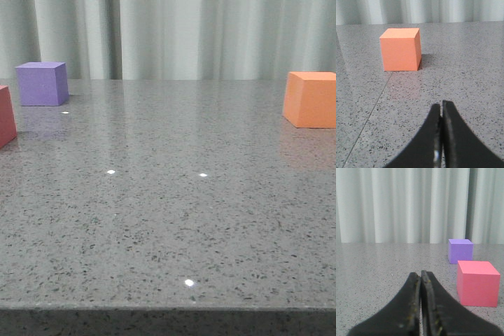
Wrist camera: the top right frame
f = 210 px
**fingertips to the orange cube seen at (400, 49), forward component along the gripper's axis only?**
I'd say 250 millimetres.

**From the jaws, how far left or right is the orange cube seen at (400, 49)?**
From here, 70 millimetres left.

